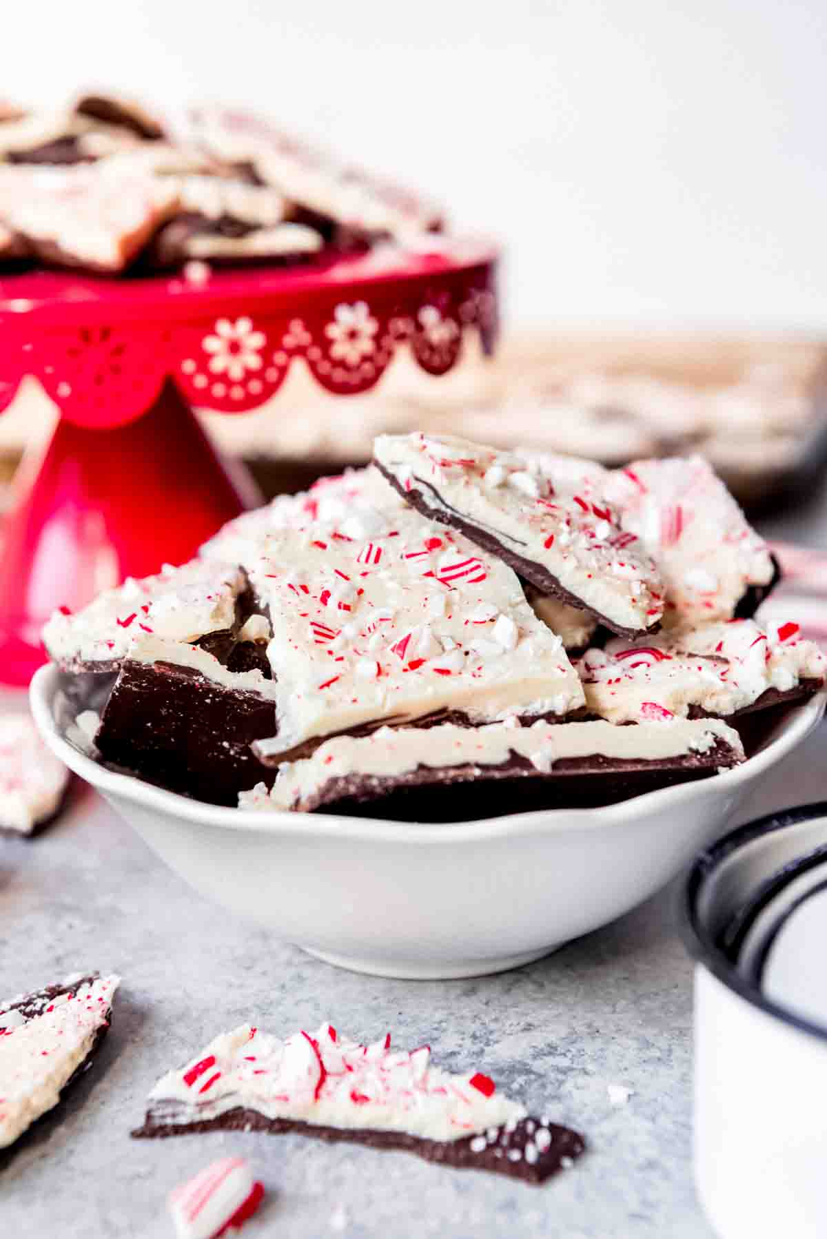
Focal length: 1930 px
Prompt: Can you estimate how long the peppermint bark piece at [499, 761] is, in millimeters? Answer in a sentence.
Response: From one end to the other, the peppermint bark piece at [499, 761] is roughly 90 millimeters.

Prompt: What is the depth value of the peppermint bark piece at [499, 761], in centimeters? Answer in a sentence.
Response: From where the picture was taken, the peppermint bark piece at [499, 761] is about 34.3 centimeters away.

